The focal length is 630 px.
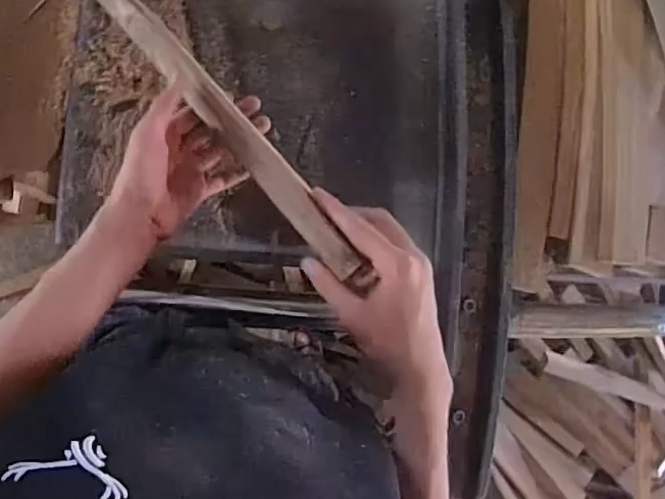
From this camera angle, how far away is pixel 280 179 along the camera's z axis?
0.525 meters

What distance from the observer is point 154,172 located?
1.568 ft

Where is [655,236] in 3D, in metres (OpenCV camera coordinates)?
(0.383, -0.010, 0.669)

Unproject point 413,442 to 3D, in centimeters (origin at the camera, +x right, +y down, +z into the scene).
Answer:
(6.6, 14.9, 46.8)

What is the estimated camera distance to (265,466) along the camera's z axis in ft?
0.995

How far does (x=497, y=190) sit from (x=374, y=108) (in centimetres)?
16.2

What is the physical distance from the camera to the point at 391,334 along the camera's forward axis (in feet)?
1.568

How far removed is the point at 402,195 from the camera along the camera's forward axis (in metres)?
0.670

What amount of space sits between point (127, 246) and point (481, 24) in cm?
46.6

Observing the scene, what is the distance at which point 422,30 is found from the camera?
0.680 metres

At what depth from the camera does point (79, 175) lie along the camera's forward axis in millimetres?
596

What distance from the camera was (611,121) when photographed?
65.2cm

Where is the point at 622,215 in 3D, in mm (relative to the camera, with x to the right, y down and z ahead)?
(327, -34, 647)

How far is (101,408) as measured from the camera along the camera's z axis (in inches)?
11.35
